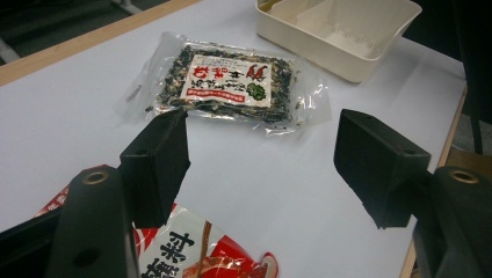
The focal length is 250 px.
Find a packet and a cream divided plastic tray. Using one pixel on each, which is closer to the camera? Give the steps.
Packet: pixel (232, 83), depth ≈ 35.0 cm
Cream divided plastic tray: pixel (342, 33), depth ≈ 47.9 cm
Depths: 35.0 < 47.9
Closer to the camera: packet
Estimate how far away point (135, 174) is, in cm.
7.4
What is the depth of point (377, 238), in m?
0.257
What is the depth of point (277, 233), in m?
0.249
